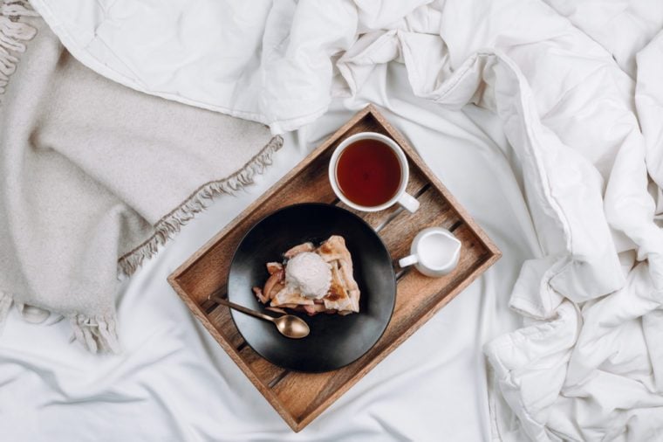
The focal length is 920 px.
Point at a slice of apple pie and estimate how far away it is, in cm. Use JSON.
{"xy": [312, 279], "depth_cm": 109.2}
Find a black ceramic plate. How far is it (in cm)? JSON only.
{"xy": [324, 328], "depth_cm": 114.9}
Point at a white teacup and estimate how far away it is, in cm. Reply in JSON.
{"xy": [404, 174], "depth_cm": 112.9}
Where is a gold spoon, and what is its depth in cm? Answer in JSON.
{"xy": [281, 321], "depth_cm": 113.0}
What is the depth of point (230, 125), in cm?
119.7
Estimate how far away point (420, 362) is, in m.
1.225
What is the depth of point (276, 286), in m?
1.138
